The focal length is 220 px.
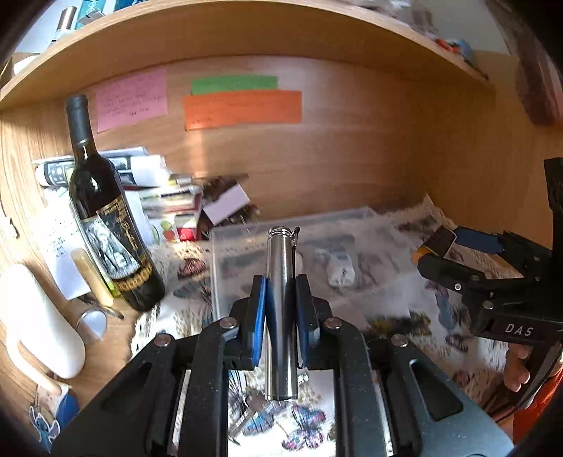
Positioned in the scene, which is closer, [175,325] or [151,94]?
[175,325]

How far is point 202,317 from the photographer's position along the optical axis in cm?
24.0

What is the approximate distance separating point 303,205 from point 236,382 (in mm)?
360

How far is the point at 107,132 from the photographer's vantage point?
0.26 metres

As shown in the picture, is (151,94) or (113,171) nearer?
(113,171)

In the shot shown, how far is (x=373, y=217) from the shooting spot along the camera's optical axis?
1.445 ft

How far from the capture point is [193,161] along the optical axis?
34.9 cm

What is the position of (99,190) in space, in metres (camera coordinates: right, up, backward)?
(-0.189, 0.039, -0.161)

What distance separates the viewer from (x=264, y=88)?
0.31 meters

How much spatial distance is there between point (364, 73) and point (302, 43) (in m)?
0.19

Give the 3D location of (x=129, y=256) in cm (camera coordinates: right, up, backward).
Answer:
(-18.0, -3.4, -20.8)

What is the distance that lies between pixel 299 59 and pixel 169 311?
44.6 centimetres

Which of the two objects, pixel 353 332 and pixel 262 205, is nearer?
pixel 353 332

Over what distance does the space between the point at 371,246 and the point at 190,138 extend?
14.63 inches

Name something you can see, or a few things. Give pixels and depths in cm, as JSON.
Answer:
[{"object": "bin", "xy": [364, 252], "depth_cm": 35.6}, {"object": "steel tube", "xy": [280, 309], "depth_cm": 10.1}]

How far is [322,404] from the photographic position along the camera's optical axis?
0.508ft

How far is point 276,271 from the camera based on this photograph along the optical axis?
0.384 ft

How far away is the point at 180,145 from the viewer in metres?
0.33
